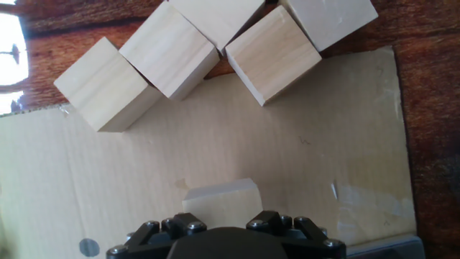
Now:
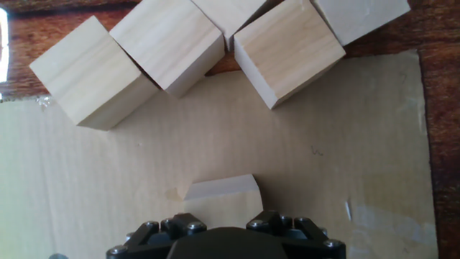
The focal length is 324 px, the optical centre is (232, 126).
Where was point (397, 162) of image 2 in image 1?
[377, 146]
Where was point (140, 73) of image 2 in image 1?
[147, 84]
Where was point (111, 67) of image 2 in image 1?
[122, 80]
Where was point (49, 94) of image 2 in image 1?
[69, 103]
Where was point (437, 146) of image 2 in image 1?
[413, 131]
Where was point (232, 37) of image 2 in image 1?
[224, 48]
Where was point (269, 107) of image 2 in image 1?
[260, 104]
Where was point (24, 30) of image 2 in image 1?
[44, 47]
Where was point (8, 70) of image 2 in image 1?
[33, 83]
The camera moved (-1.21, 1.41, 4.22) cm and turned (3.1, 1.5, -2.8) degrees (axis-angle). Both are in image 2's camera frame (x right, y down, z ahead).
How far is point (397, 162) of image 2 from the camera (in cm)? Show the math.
In image 1: (377, 146)
Lens distortion: small
Without the rotation = (377, 146) rotated by (-3.1, -1.5, 2.8) degrees = (366, 170)
Parallax in x = 366 - 397 = -31 px
Pixels from centre = 366 - 232 = 134 px
Depth = (focal length * move right - pixels from centre * move ahead) / parallax = (324 * (-1.21) - 134 * 4.22) / (-31) = (-392.04 - 565.48) / (-31) = -957.52 / (-31) = 30.9 cm
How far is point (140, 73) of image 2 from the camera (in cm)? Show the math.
In image 1: (147, 84)
Lens distortion: small
Without the rotation = (147, 84) rotated by (-3.1, -1.5, 2.8) degrees = (140, 97)
Parallax in y = 97 - 73 = 24 px
Pixels from centre = 97 - 126 = -29 px
Depth = (focal length * move down - pixels from centre * move ahead) / parallax = (324 * 1.41 - (-29) * 4.22) / 24 = (456.84 - (-122.38)) / 24 = 579.22 / 24 = 24.1 cm
